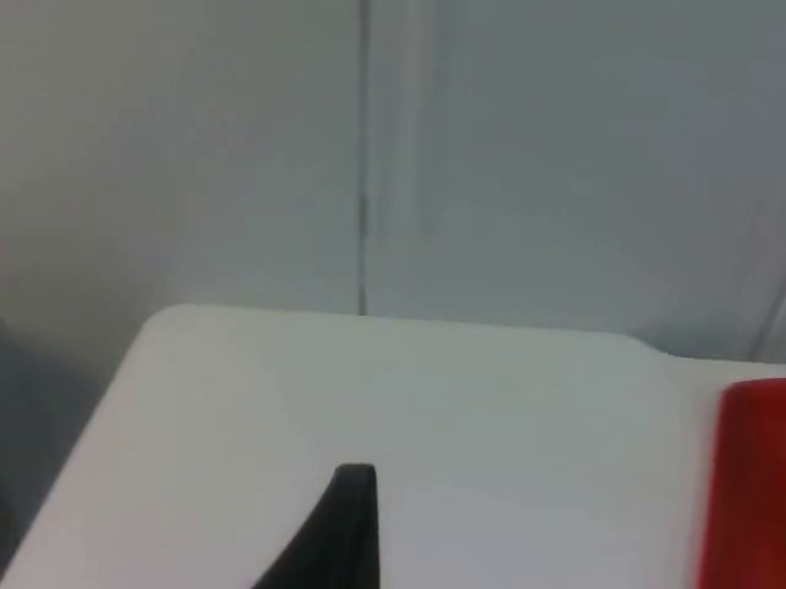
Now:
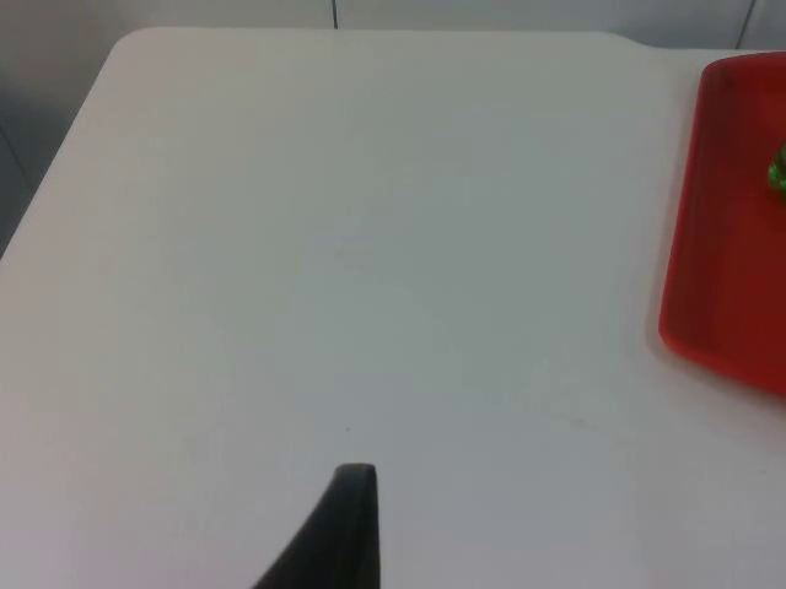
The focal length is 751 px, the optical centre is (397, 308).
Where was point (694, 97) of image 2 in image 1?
[714, 420]
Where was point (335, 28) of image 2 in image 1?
[360, 315]
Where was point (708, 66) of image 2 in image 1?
[729, 388]
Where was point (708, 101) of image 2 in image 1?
[729, 430]
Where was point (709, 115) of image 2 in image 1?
[731, 447]
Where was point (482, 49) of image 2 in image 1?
[502, 346]
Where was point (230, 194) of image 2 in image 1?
[243, 514]
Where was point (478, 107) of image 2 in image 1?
[498, 417]
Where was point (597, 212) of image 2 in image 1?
[621, 563]
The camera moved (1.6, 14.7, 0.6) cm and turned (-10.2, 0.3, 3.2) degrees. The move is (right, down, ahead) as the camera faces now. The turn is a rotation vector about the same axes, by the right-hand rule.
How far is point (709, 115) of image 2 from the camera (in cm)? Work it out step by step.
Match in image 1: (731, 447)
Lens distortion: small
Without the rotation = (731, 447) rotated by (10.2, -0.3, -3.2) degrees = (725, 293)
Parallax in y = 293 - 115 = 178 px
Pixels from centre = 293 - 308 = -15 px
Depth = (focal length × move down - pixels from centre × move ahead) / parallax = (751 × 14.7 - (-15) × 0.6) / 178 = (11039.7 - (-9)) / 178 = 11048.7 / 178 = 62.1 cm
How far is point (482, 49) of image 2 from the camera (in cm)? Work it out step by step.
Match in image 1: (502, 346)
Lens distortion: small
Without the rotation = (502, 346) rotated by (10.2, -0.3, -3.2) degrees = (497, 206)
Parallax in y = 206 - 49 = 157 px
Pixels from centre = 206 - 308 = -102 px
Depth = (focal length × move down - pixels from centre × move ahead) / parallax = (751 × 14.7 - (-102) × 0.6) / 157 = (11039.7 - (-61.2)) / 157 = 11100.9 / 157 = 70.7 cm
